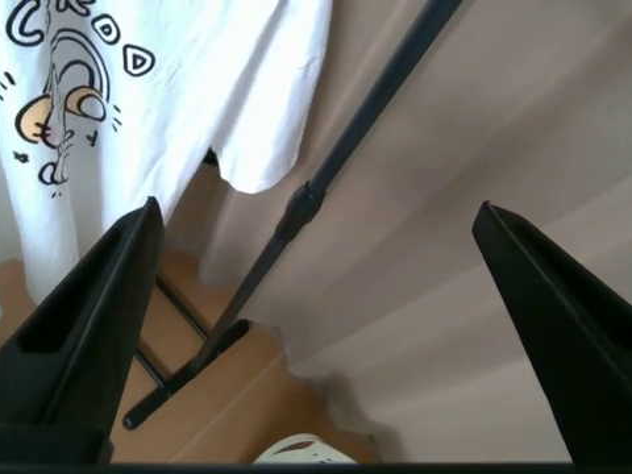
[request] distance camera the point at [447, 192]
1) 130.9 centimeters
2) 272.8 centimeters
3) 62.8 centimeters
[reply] 3) 62.8 centimeters
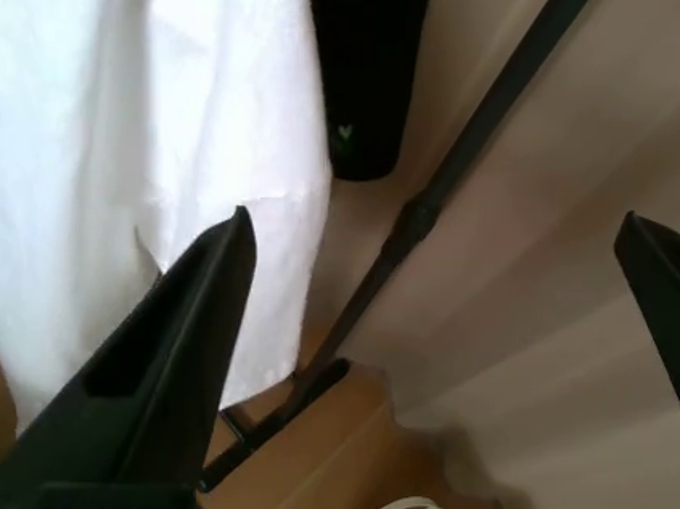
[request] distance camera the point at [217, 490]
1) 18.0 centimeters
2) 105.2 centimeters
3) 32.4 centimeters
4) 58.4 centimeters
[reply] 2) 105.2 centimeters
